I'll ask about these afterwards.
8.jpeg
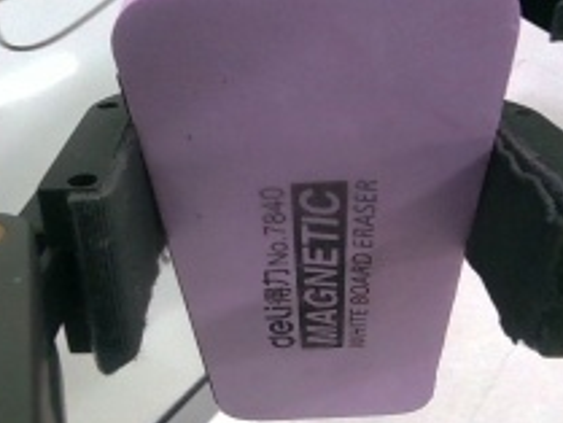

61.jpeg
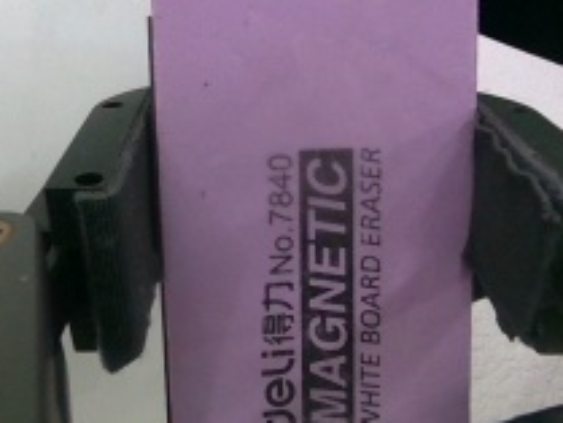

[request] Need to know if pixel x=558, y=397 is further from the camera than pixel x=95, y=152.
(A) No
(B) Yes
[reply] B
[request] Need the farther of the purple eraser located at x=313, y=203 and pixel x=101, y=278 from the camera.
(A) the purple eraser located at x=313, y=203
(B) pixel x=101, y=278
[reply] A
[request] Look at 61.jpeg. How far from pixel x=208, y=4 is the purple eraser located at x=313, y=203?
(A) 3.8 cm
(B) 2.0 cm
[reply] A
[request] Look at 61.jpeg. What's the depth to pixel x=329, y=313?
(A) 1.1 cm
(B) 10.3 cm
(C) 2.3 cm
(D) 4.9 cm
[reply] B
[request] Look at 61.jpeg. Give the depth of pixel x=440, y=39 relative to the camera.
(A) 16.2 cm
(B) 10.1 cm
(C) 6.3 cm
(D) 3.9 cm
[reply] B
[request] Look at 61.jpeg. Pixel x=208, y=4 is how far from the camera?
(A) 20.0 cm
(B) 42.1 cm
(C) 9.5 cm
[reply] C
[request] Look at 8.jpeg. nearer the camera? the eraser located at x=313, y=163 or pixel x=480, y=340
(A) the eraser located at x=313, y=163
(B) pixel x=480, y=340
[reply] A
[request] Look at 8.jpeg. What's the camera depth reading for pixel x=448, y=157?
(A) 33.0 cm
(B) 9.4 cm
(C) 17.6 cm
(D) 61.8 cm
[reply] B
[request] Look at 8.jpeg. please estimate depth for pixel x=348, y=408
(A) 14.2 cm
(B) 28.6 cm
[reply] A
